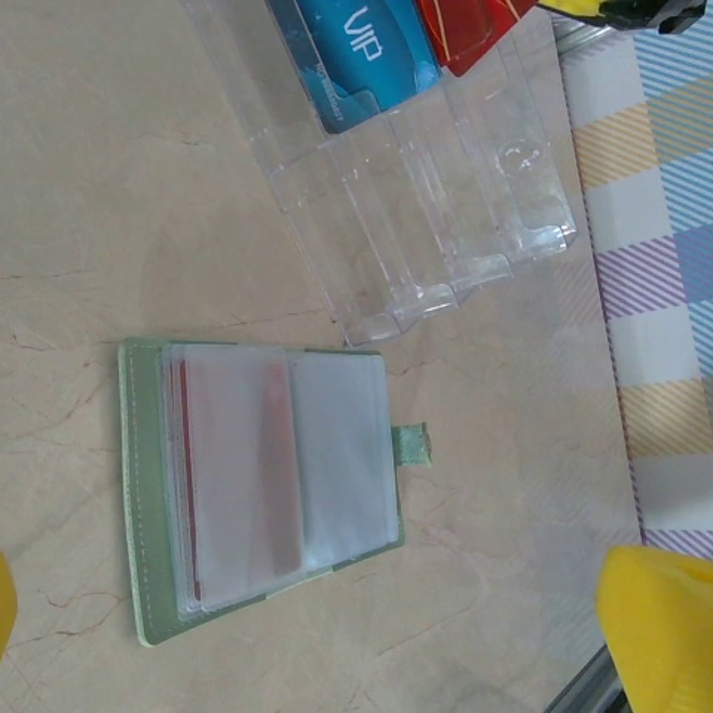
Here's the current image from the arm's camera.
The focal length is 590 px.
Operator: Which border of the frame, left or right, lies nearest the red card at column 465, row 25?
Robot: right
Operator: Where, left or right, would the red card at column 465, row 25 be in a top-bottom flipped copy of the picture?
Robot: right
